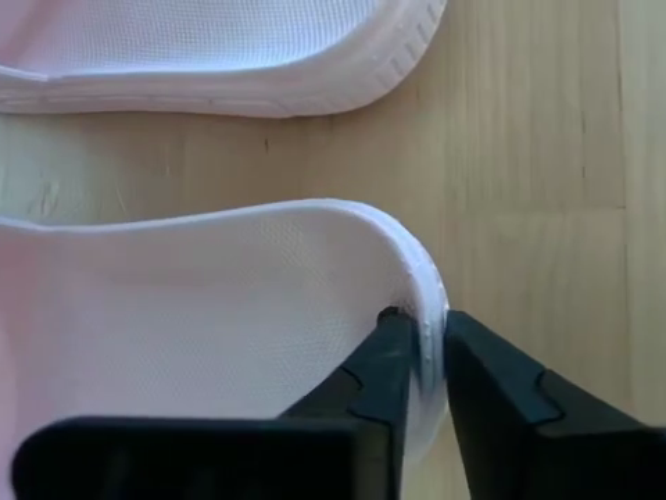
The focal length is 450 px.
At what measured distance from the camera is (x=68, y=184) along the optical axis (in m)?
0.195

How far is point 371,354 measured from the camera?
7.8 cm

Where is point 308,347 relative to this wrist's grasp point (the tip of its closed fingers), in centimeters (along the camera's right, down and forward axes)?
(-2.7, 0.8, 2.2)

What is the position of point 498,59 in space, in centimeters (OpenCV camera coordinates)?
(5.0, -5.8, 13.2)

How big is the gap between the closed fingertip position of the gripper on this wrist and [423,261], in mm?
18

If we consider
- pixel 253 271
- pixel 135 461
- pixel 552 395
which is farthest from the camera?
pixel 253 271

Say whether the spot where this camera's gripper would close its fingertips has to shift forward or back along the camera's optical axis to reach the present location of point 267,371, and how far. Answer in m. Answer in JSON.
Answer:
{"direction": "forward", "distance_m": 0.027}

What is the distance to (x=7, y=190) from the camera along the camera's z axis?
20.7cm

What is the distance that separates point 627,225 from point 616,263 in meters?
0.011

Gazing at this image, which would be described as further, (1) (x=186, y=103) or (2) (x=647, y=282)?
(1) (x=186, y=103)

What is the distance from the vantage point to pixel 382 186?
14.2cm

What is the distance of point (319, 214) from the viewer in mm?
125

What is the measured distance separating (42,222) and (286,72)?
0.132 meters

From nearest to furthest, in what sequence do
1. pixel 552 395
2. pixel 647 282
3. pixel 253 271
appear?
pixel 552 395, pixel 647 282, pixel 253 271

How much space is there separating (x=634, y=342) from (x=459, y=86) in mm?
88

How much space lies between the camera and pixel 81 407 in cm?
15.5

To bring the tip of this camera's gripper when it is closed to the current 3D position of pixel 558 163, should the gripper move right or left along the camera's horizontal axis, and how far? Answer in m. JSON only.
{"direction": "right", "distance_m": 0.044}

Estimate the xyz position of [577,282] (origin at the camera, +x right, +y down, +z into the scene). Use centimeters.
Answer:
(6.7, 0.9, 11.7)

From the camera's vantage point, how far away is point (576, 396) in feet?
0.198

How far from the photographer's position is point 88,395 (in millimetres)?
155

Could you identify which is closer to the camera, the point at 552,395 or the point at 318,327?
the point at 552,395

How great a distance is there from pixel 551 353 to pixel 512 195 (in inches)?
1.80

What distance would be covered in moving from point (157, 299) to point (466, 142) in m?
0.108

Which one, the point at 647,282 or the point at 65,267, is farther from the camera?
the point at 65,267

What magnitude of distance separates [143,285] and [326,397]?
4.05 inches

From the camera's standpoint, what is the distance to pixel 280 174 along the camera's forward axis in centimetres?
15.7

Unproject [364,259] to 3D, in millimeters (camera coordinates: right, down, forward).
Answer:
(8, 2, 119)
